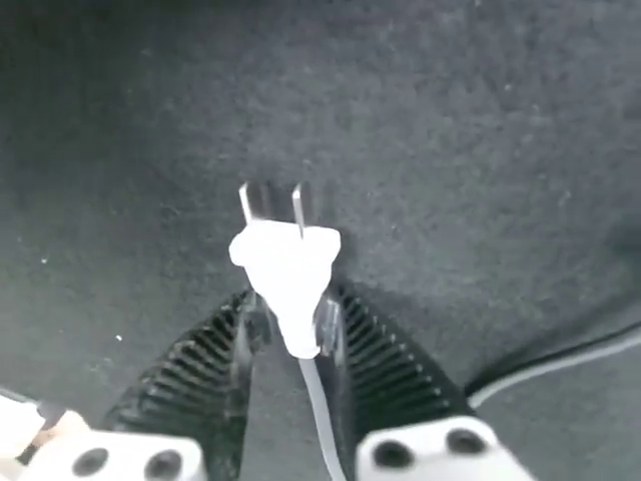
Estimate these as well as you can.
Q1. What is the direct line distance between pixel <31, 56> and pixel <476, 350>? I need it in centimetres. Digits only.
A1. 13.1

Q2. I want to know how far pixel <507, 76> is from pixel <90, 362>. I need it in centimetres. Digits only.
A2. 14.6

Q3. Can you estimate how far pixel <500, 47> is from pixel <205, 214>? I need it in centimetres. Digits only.
A3. 7.5

Q4. Give the depth of pixel <90, 362> relative to the camera. I need it in centimetres. Digits only.
A4. 15.0

Q5. Pick the nearer of pixel <476, 350> and pixel <500, 47>.
A5. pixel <500, 47>

Q6. Camera distance of pixel <507, 76>? I need it in centimetres. Digits only.
A6. 8.9

